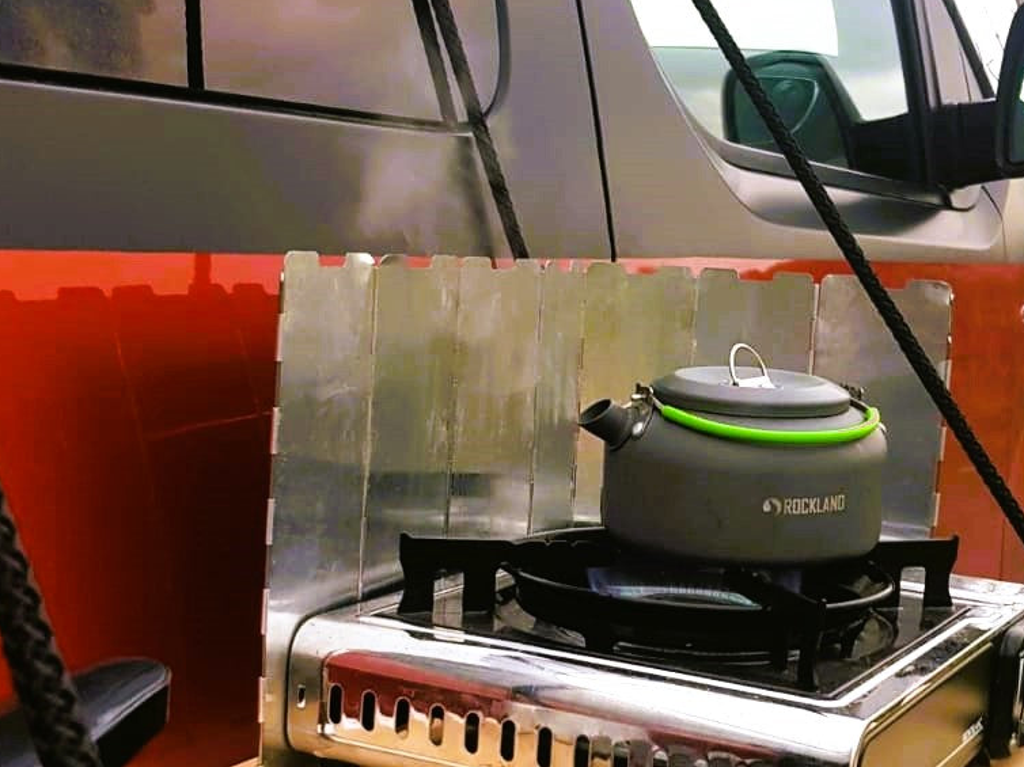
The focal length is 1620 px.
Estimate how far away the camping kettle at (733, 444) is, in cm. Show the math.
Edges: (582, 431), (885, 431)
True size ≈ 21.5 cm
Size in the image = 885 − 582 = 303 px
Depth = focal length × true size ÷ size in the image = 1620 × 21.5 ÷ 303 = 115.0 cm
